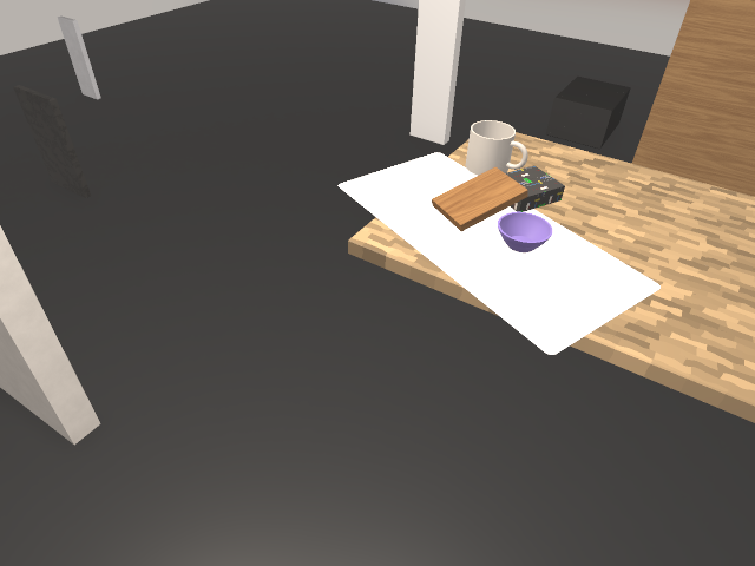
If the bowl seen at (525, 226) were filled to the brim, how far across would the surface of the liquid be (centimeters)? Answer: 8.0 centimeters
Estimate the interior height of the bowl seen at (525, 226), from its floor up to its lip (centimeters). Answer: 3.2 centimeters
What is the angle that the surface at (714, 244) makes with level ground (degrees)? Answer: 0°
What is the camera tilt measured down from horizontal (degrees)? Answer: 40°
